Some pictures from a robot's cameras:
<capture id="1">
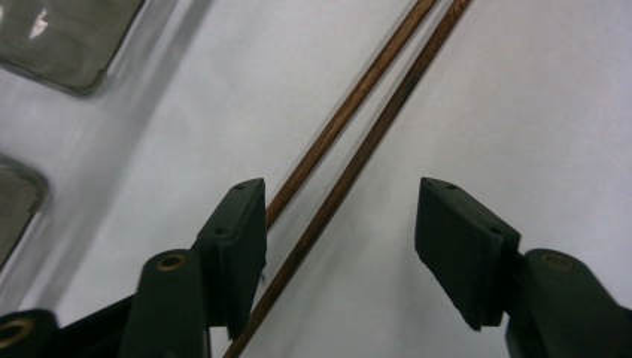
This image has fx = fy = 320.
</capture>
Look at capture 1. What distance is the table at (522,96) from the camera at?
About 13 cm from the camera.

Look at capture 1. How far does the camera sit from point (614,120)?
Point (614,120) sits about 13 cm away.

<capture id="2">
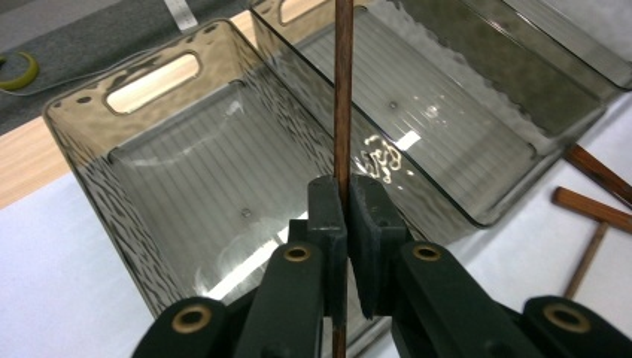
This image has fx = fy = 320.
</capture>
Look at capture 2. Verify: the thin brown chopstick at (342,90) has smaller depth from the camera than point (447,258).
no

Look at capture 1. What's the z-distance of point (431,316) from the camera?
The camera is 13 cm from point (431,316).

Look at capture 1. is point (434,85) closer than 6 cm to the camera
no

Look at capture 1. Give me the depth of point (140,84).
Somewhere near 13 cm.

